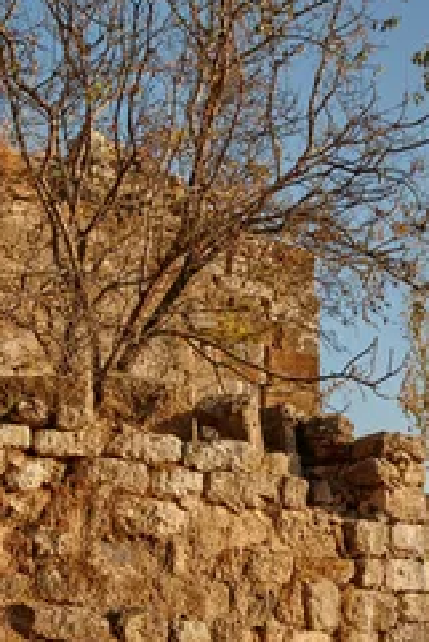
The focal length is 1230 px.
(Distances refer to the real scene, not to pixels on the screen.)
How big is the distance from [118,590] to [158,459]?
0.50m

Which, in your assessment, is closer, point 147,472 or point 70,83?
point 147,472

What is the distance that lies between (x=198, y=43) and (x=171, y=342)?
5.09ft

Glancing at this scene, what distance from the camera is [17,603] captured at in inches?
159

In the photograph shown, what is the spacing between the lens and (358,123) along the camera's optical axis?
20.6 ft

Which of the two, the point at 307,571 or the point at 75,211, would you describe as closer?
the point at 307,571

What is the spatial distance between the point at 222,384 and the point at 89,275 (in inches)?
45.2

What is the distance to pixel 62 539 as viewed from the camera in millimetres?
4154

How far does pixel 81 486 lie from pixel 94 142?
244 centimetres

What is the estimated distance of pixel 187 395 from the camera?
261 inches

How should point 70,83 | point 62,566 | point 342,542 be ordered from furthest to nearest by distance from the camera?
point 70,83 > point 342,542 > point 62,566

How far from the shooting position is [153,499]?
4.39 meters

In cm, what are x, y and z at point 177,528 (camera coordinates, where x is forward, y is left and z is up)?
(442, 13, -75)

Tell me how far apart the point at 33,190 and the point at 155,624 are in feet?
9.81

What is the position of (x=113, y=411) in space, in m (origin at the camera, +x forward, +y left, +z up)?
(4.60, 0.38, -0.34)

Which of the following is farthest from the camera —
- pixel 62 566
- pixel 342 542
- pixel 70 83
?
pixel 70 83

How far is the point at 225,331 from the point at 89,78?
1.47m

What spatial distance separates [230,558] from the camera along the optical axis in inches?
178

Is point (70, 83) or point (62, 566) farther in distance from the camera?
point (70, 83)

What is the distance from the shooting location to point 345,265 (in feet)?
21.6

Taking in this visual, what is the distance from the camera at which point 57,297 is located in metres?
5.94

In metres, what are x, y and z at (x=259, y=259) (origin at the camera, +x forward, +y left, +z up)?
(6.73, -0.25, 0.33)

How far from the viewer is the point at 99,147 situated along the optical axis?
20.4 ft
